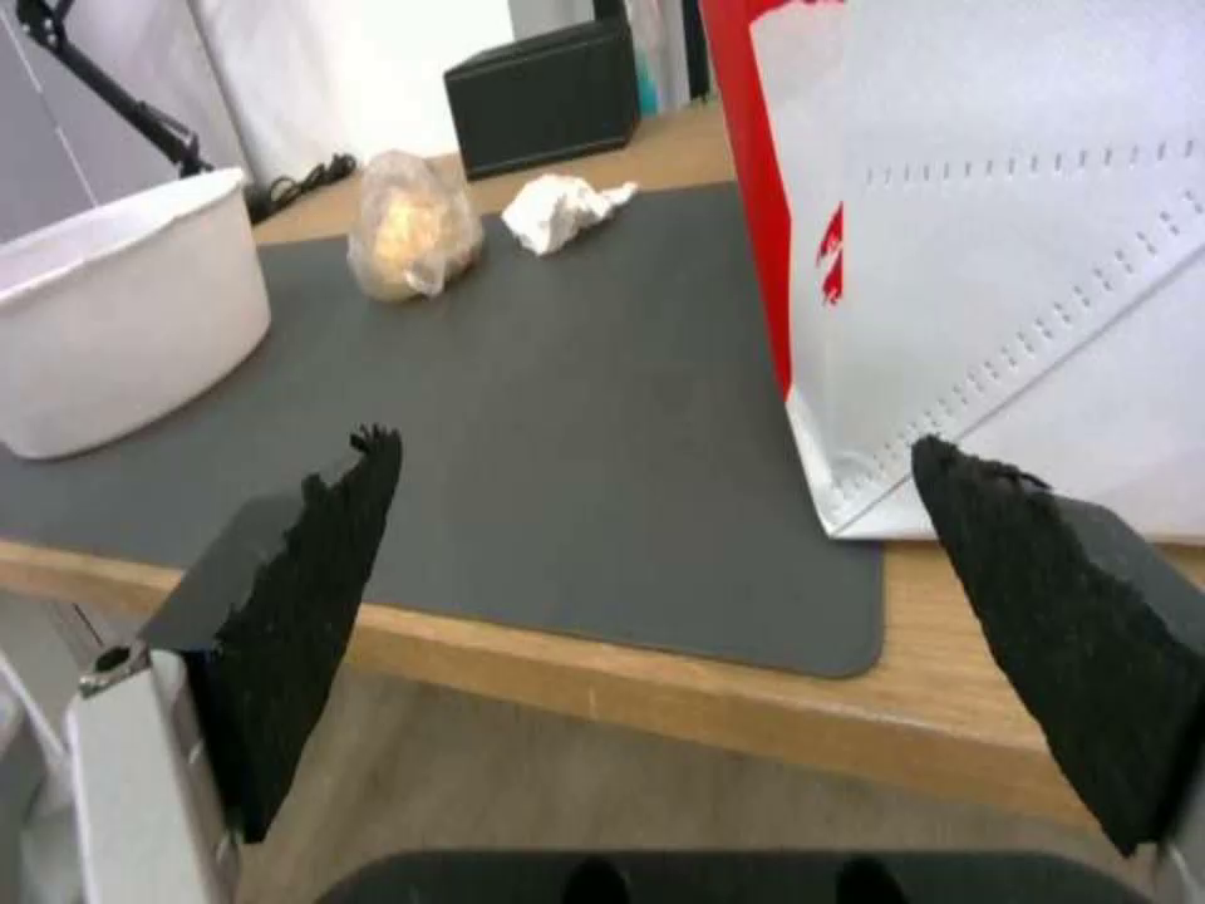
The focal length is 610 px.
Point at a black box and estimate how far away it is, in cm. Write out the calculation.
Position in the image: (541, 98)
Endpoints: (453, 119), (635, 77)
Span in the image = √((635 − 453)² + (119 − 77)²) = 187 px
Real span ≈ 21.3 cm
Distance = focal length × real span / span in the image = 610 × 21.3 / 187 = 69.5 cm
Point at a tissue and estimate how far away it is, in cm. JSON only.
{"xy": [554, 205], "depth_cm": 47.0}
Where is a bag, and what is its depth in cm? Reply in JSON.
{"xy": [973, 173], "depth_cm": 15.8}
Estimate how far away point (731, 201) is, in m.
0.499
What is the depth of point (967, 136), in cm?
15.5
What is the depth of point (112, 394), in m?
0.400
